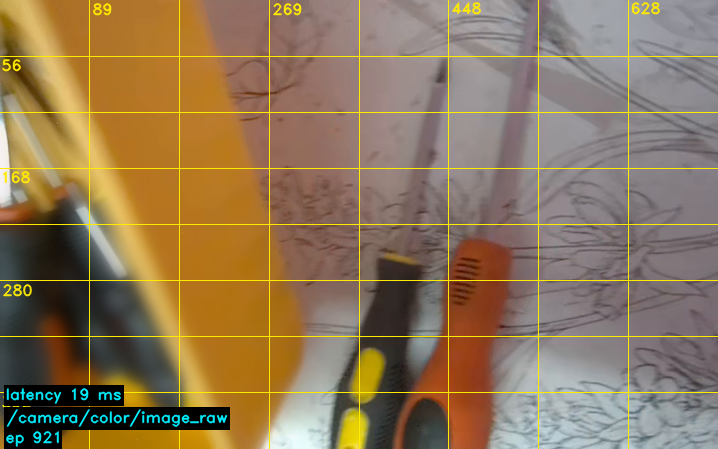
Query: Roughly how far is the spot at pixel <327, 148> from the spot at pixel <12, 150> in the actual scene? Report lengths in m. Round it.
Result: Approx. 0.13 m
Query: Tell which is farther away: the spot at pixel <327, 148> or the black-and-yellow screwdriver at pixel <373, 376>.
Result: The spot at pixel <327, 148>
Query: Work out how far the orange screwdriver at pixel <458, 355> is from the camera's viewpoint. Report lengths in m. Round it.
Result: Approx. 0.17 m
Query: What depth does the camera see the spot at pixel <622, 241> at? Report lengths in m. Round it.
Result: Approx. 0.18 m
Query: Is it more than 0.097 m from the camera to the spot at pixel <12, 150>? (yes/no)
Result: Yes
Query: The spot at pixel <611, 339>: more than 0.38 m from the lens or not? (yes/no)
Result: No
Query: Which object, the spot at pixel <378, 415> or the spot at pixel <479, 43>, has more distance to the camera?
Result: The spot at pixel <479, 43>
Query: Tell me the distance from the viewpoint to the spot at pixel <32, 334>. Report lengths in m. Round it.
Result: Approx. 0.17 m
